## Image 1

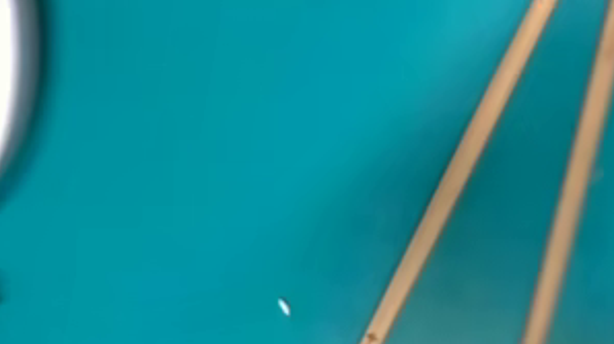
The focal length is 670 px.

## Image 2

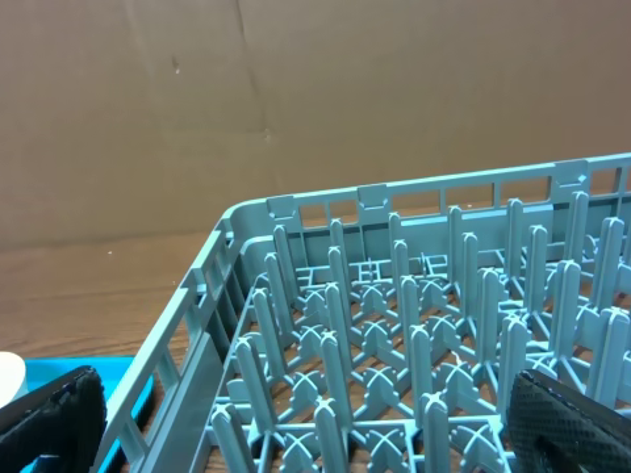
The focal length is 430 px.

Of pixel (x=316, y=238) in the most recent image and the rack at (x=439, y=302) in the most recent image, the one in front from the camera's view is the rack at (x=439, y=302) in the most recent image.
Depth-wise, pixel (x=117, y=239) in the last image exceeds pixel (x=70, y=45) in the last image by 12.8 centimetres.
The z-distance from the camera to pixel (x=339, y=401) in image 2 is 27.4 centimetres.
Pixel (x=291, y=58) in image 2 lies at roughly 55.0 centimetres from the camera.
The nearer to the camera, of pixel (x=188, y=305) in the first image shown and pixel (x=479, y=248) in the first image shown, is pixel (x=479, y=248) in the first image shown.
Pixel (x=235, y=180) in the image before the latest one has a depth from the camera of 24.2 centimetres.
